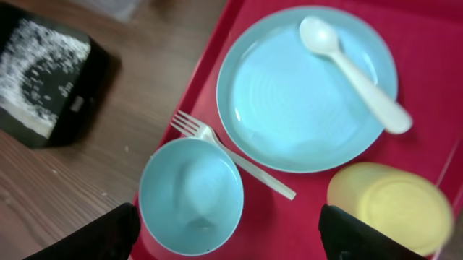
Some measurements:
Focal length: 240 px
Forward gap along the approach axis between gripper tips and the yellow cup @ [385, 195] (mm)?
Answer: 57
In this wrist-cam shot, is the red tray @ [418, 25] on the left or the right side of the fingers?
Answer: right
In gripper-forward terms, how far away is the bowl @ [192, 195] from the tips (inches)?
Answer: 6.2
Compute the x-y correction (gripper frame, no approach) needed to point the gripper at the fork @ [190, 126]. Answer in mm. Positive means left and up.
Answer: (51, -52)
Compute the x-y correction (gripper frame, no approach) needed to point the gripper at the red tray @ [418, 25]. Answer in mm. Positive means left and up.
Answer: (-200, 69)
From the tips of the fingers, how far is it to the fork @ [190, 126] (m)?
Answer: 0.219
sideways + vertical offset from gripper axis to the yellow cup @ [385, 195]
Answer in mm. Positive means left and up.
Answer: (-108, -38)
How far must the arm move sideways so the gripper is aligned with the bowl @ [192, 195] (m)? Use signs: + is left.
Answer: 0.047
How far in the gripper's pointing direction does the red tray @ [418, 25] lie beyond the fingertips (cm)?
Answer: 20.1
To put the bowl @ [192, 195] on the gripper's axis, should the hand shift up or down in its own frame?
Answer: down
